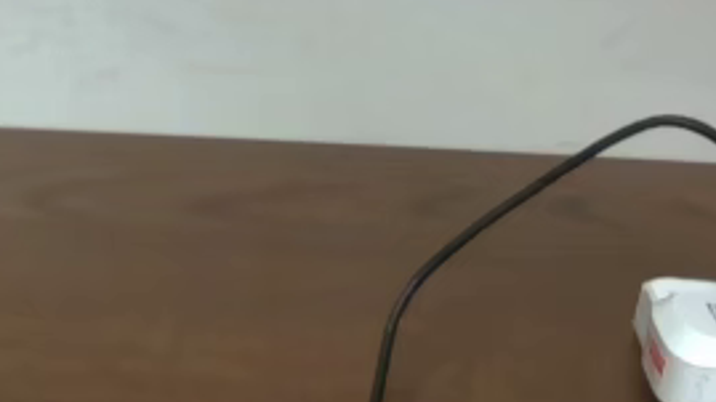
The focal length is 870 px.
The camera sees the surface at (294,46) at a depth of 601 millimeters.
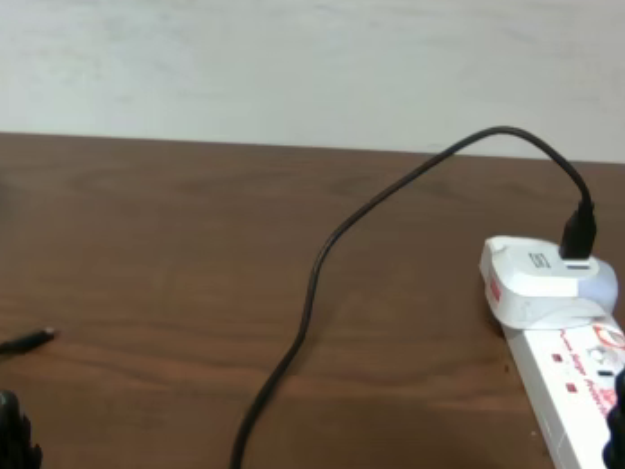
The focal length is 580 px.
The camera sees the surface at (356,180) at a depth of 557 millimeters.
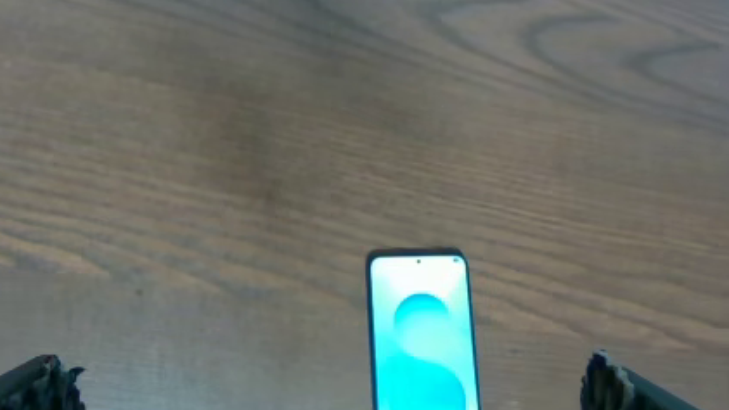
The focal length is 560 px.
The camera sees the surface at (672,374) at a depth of 450 millimeters.
